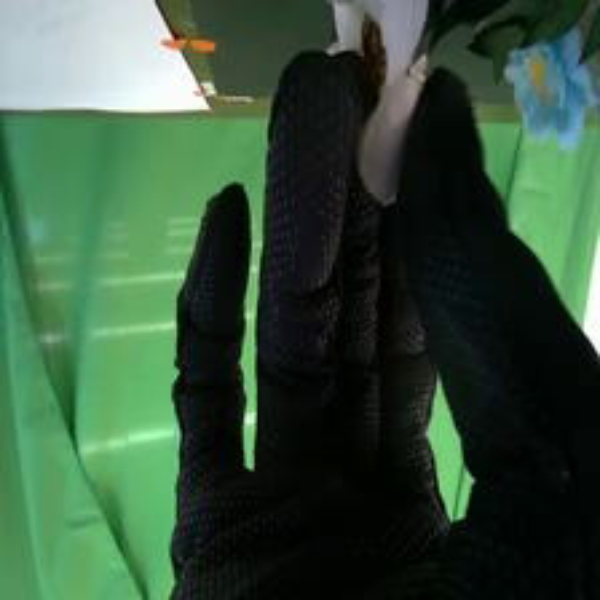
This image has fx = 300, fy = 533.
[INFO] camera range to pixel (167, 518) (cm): 94.9
